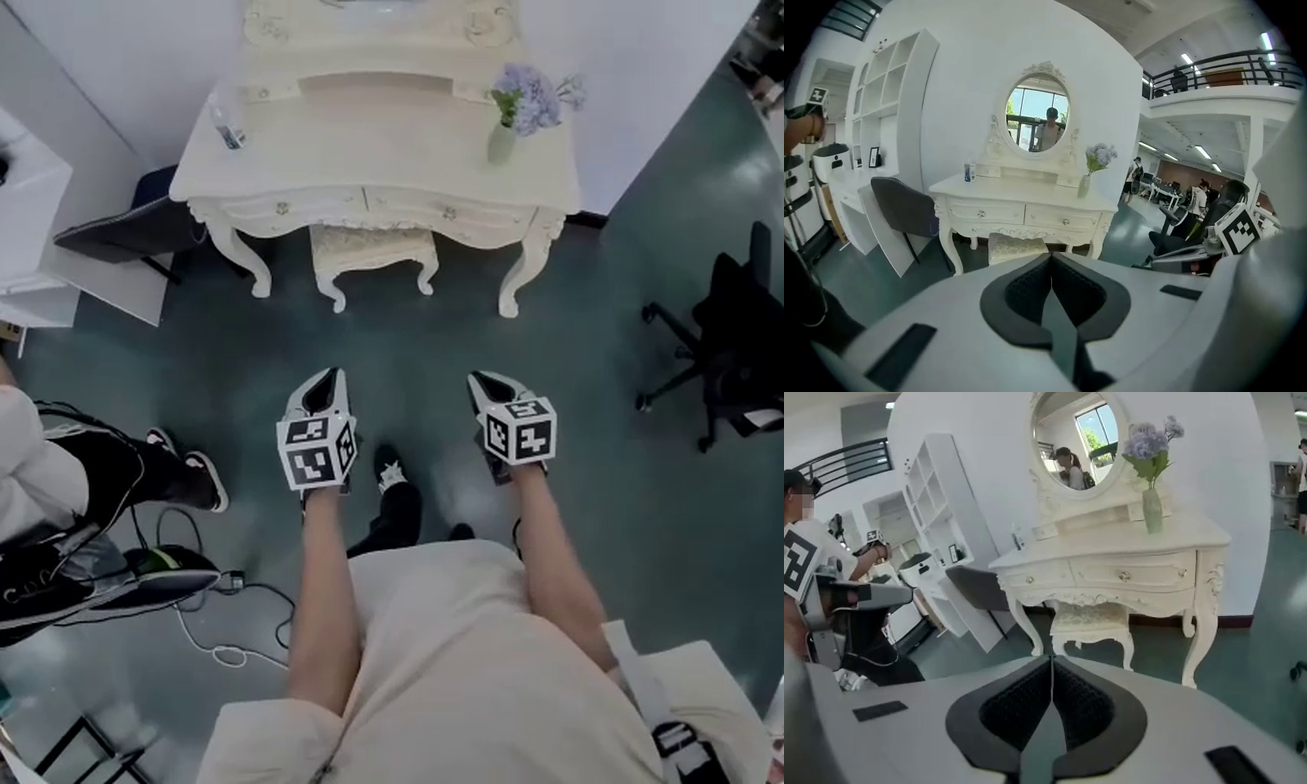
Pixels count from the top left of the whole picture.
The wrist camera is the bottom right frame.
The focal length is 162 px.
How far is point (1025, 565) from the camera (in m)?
0.681
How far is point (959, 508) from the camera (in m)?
1.150
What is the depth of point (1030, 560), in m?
0.644
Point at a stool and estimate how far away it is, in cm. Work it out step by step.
Position in the image: (1091, 622)
Edges: (1050, 634), (1131, 636)
Size in the image = √((1131 - 1050)² + (636 - 634)²) = 81 px
Actual size ≈ 36.4 cm
Distance from the camera = focal length · actual size / size in the image = 162 · 36.4 / 81 = 72.8 cm
